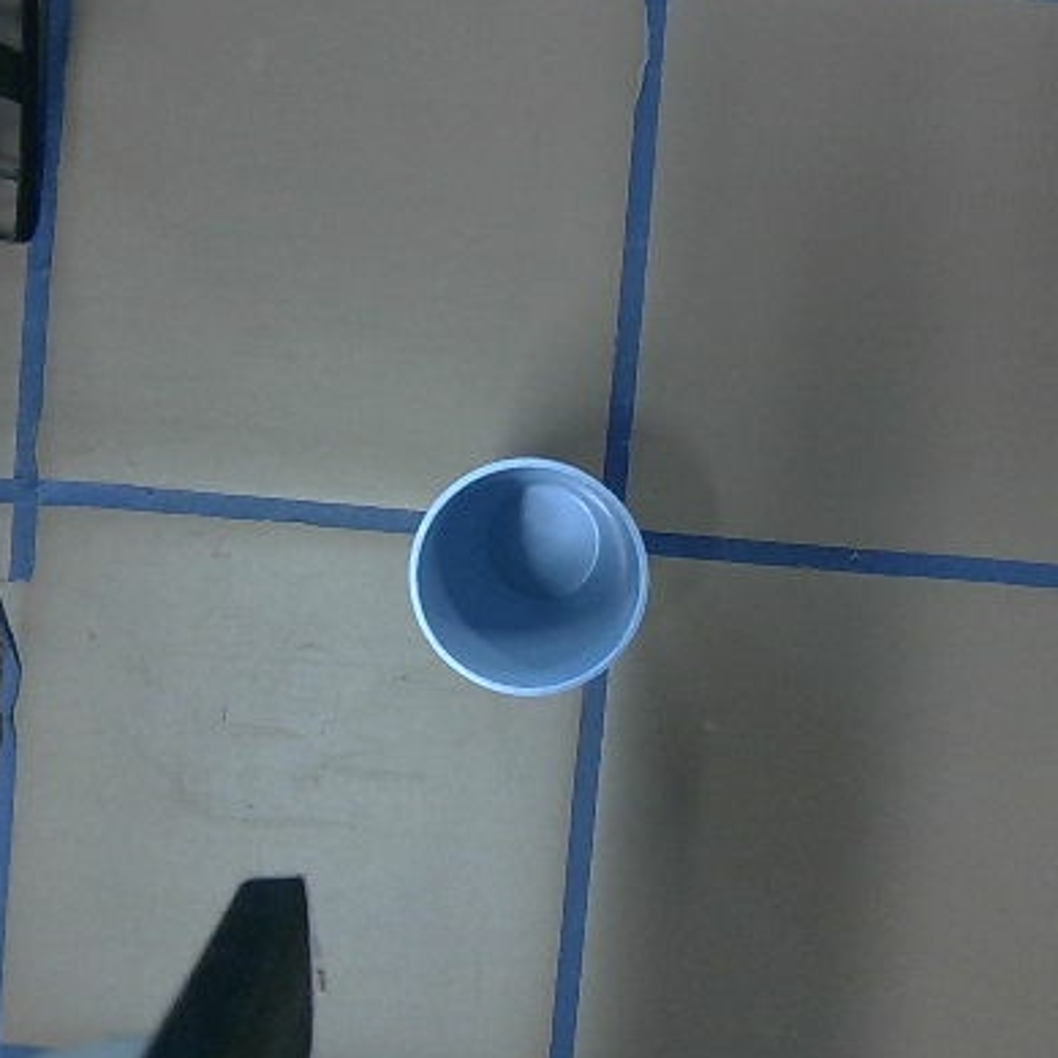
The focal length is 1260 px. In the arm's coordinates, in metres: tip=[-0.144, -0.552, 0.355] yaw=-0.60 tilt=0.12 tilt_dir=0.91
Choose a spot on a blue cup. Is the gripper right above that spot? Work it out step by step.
Blue cup: pixel (529, 558)
Spot straight below the gripper: (625, 633)
Gap right in the image ≈ -0.037 m
Gap up in the image ≈ 0.018 m
Image right, in the arm's axes = (cos(yaw), sin(yaw)) = (cos(-0.60), sin(-0.60)) = (0.825, -0.565)
Image up, in the arm's axes = (-sin(yaw), cos(yaw)) = (0.565, 0.825)
Move = gap right · image right + gap up · image up = -0.037 · (0.825, -0.565) + 0.018 · (0.565, 0.825) = (-0.020, 0.036) m
Target = tip + move = (-0.144, -0.552) + (-0.020, 0.036) = (-0.164, -0.516) m
Distance to move = √((-0.020)² + 0.036²) = 0.041 m
Lined up (within 0.02 m)? 0.041 ≥ 0.02, so no
